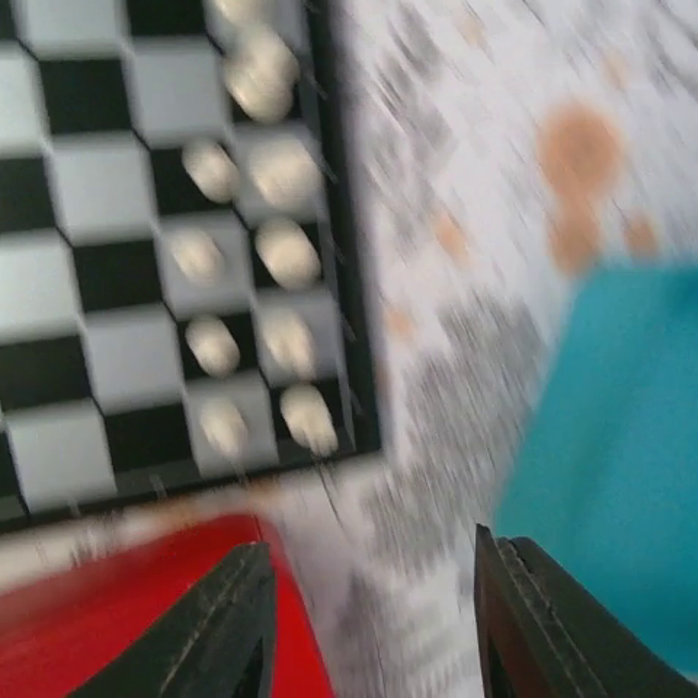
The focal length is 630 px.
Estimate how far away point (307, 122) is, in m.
0.24
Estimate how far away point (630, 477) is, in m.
0.33
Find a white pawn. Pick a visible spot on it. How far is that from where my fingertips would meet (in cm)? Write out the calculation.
Where the fingertips would meet: at (389, 576), depth ≈ 9.5 cm
White pawn: at (303, 406), depth ≈ 25.7 cm
Forward = object depth - fingertip depth = 25.7 - 9.5 = 16.2 cm
Right of the fingertips ≈ -3.2 cm
Down from the fingertips ≈ -1.3 cm
Straight-line distance = √(forward² + right² + down²) = √(16.2² + (-3.2)² + (-1.3)²) = 16.6 cm
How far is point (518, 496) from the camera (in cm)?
29.6
